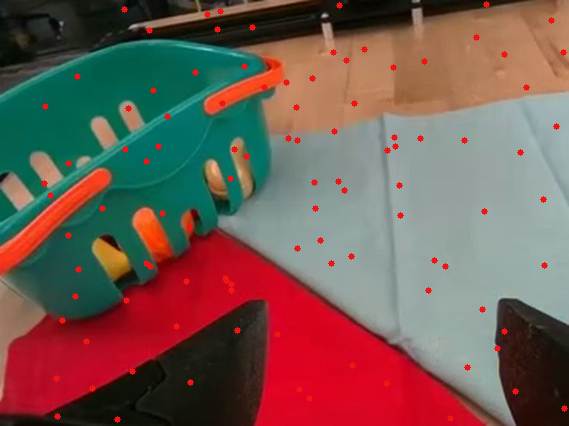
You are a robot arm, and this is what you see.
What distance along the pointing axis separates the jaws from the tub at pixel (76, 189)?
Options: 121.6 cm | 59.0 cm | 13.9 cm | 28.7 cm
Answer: 13.9 cm
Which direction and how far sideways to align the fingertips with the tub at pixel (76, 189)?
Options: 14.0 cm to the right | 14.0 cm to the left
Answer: 14.0 cm to the left
